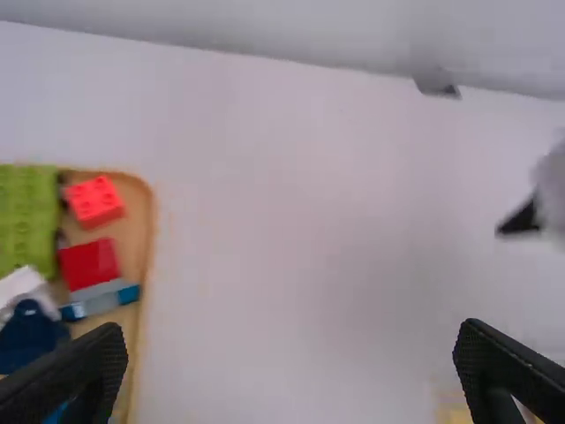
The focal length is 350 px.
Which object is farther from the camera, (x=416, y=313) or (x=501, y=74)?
(x=501, y=74)

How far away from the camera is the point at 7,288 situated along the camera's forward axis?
0.653 feet

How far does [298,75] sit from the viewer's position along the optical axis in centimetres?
42.1

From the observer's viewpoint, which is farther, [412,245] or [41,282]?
[412,245]

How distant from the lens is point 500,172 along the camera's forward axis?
1.352ft

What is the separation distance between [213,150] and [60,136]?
134 mm

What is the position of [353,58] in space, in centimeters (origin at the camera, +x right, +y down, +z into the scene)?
(8.5, -21.0, 46.1)

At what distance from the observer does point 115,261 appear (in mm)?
242

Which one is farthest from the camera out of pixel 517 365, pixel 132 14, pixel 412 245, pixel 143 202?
pixel 132 14

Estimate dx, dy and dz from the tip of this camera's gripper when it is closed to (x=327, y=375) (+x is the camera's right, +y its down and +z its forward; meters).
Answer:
(0.027, 0.085, 0.160)

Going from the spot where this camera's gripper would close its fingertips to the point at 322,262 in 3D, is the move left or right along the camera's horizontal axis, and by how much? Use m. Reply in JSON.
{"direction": "right", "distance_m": 0.028}

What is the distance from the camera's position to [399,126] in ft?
1.354

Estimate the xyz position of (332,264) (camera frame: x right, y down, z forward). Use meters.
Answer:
(0.037, 0.043, 0.302)

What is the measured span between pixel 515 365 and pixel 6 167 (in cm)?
32.9

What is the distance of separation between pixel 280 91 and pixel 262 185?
0.446 feet

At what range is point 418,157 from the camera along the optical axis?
0.393 m

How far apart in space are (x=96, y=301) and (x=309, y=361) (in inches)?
6.12

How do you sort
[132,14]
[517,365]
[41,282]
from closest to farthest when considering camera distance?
[517,365] → [41,282] → [132,14]

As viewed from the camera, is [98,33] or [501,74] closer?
[98,33]

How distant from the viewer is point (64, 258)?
0.739ft

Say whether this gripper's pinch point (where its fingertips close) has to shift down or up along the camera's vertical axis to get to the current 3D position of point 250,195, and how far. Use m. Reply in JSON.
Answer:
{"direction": "up", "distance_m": 0.053}

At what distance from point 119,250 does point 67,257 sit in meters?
0.042

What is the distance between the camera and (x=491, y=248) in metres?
0.349

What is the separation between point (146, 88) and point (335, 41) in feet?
0.786

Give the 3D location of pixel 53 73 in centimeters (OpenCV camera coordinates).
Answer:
(-23.5, -14.1, 33.9)

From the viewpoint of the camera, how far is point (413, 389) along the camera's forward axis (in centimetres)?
26.4

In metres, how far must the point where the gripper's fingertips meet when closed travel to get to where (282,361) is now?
0.175
